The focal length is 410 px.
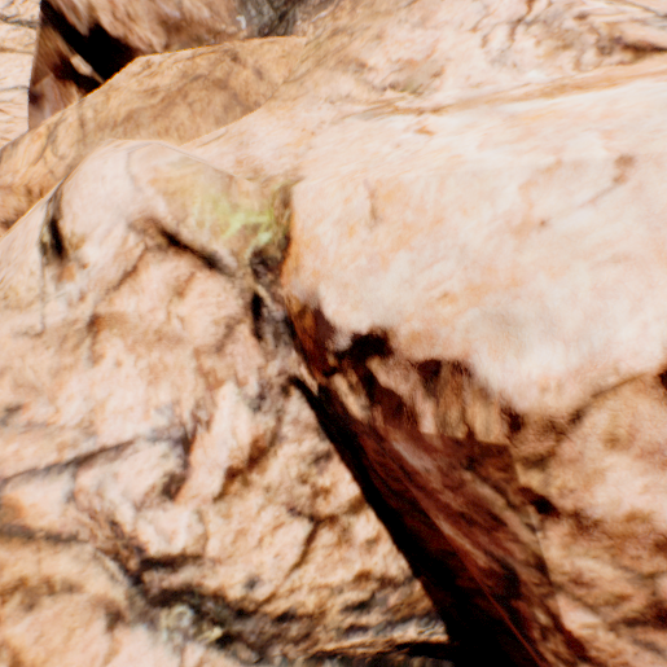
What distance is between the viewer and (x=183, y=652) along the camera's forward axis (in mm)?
5374

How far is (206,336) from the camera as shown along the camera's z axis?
537 centimetres

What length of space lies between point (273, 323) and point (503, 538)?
3.52 m

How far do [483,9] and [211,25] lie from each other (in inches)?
243

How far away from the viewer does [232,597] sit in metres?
5.51

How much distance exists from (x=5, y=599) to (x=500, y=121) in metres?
7.74

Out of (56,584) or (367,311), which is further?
(56,584)

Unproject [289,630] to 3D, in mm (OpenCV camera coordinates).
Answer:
(-600, 4056, 5742)

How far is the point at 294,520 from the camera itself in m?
5.49

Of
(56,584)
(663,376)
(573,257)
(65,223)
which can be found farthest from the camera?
(65,223)

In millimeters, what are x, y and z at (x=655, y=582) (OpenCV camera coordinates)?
(2498, 1923, 3217)

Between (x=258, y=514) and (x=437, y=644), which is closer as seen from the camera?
(x=258, y=514)

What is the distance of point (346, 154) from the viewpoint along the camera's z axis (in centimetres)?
546

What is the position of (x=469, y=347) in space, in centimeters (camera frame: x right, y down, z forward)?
(121, 12, 368)

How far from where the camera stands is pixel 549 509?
10.5 feet

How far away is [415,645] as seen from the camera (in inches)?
262

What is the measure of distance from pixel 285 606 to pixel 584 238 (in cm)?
570

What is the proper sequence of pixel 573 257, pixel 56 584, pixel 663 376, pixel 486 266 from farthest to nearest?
1. pixel 56 584
2. pixel 486 266
3. pixel 573 257
4. pixel 663 376

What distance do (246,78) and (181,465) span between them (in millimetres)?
7176

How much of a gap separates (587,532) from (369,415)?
2085mm

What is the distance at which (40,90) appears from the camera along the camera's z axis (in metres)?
10.1

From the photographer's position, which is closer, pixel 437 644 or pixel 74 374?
pixel 74 374

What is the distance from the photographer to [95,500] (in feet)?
16.8
